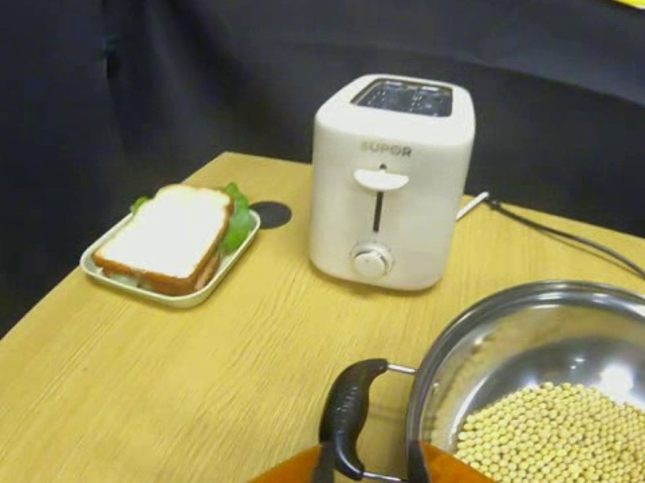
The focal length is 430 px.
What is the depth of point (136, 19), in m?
0.456
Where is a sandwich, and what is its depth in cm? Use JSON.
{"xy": [189, 224], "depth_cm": 33.4}
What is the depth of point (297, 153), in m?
0.607
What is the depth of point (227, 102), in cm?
55.7
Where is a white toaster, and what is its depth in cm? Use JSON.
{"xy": [392, 144], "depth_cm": 27.1}
